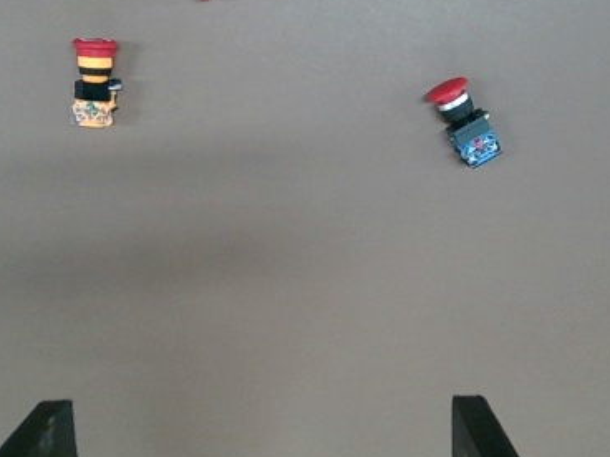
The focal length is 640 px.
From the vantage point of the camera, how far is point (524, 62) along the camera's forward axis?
1.900 ft

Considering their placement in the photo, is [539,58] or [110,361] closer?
[539,58]

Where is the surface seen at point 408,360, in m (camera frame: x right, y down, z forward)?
(0.104, 0.132, 0.659)

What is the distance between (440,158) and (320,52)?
0.150 meters

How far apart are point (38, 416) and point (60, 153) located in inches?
19.73

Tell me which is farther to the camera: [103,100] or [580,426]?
[580,426]

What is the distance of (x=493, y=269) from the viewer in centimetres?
63.3

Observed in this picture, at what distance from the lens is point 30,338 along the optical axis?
25.59 inches

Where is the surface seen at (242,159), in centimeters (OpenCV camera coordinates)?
(-5.9, -6.5, 60.3)

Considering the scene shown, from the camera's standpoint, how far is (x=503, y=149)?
1.972ft

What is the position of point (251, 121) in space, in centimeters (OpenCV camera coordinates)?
(-5.0, -10.0, 59.3)

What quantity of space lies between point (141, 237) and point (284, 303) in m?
0.153

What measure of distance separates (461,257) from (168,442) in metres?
0.357

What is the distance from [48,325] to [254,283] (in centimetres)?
21.0

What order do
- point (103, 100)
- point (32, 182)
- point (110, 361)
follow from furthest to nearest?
point (110, 361) → point (32, 182) → point (103, 100)

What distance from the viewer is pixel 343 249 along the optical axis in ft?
2.056

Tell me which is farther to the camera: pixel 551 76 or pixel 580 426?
pixel 580 426

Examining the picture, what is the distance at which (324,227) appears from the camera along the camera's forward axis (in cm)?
62.1

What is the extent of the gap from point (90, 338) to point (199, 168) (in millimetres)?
208

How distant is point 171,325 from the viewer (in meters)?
0.647

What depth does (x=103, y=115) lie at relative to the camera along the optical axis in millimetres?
565

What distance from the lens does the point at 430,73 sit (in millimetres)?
582

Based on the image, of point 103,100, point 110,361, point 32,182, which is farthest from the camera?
point 110,361
